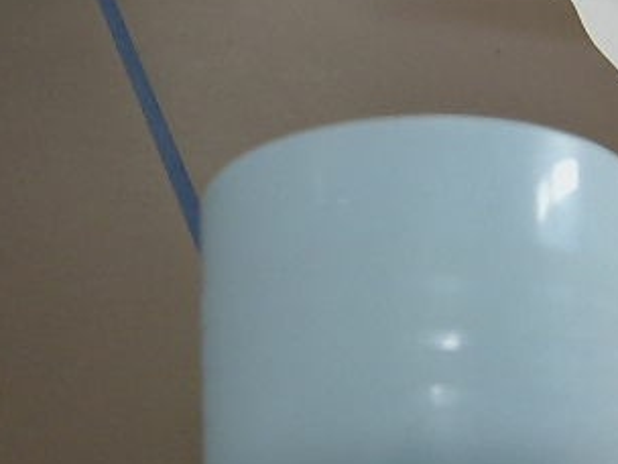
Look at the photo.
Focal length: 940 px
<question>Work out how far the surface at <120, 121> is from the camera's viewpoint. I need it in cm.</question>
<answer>45.4 cm</answer>
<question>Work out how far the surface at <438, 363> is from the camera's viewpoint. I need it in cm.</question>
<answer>10.3 cm</answer>
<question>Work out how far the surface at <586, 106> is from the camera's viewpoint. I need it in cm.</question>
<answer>64.8 cm</answer>
